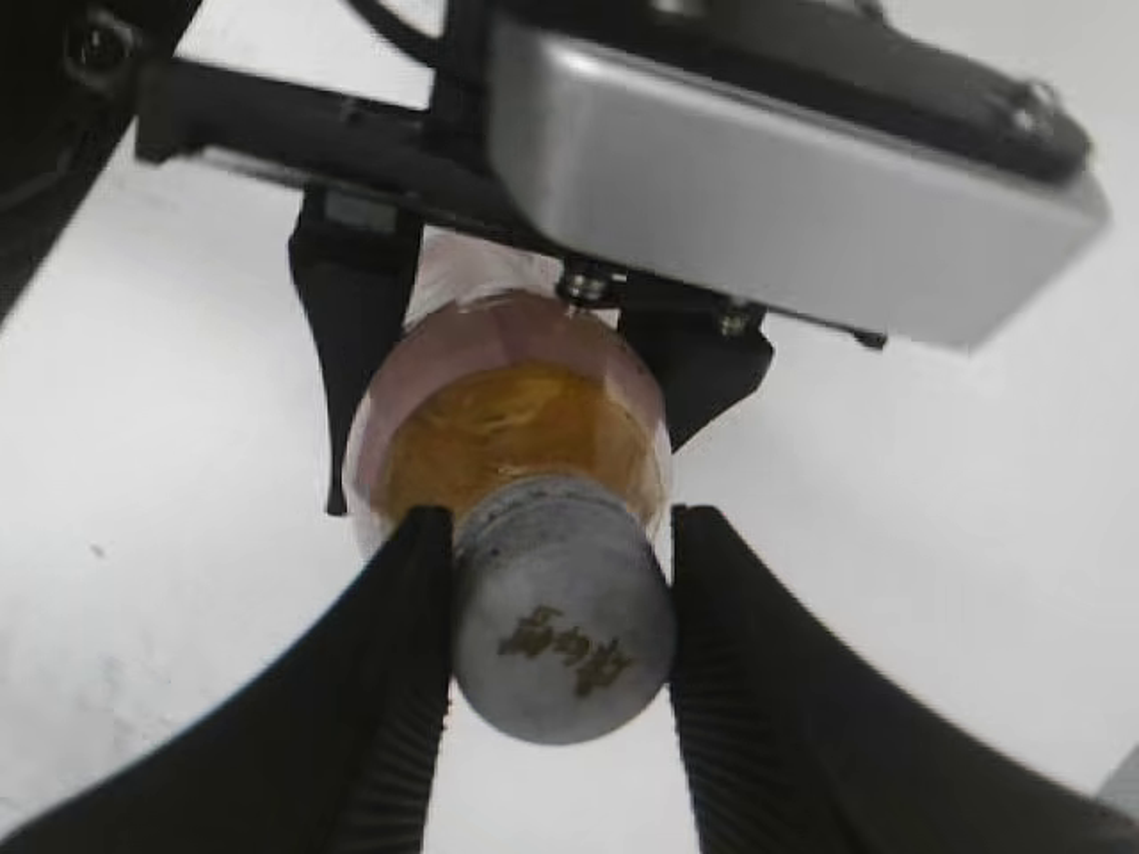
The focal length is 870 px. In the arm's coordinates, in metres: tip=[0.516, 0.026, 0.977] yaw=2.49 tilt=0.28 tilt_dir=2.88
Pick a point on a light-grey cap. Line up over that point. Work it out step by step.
Light-grey cap: pixel (561, 632)
Spot straight below the gripper: (565, 576)
Error right in the picture ≈ -0.005 m
Error up in the picture ≈ 0.001 m
Picture right, in the arm's axes = (cos(yaw), sin(yaw)) = (cos(2.49), sin(2.49)) = (-0.795, 0.606)
Picture up, in the arm's axes = (-sin(yaw), cos(yaw)) = (-0.606, -0.795)
Move = error right · picture right + error up · picture up = -0.005 · (-0.795, 0.606) + 0.001 · (-0.606, -0.795) = (0.003, -0.004) m
Goal = tip + move = (0.516, 0.026) + (0.003, -0.004) = (0.519, 0.022) m
Length of the move = √(0.003² + (-0.004)²) = 0.005 m
Lined up already (within 0.02 m)? 0.005 < 0.02, so yes
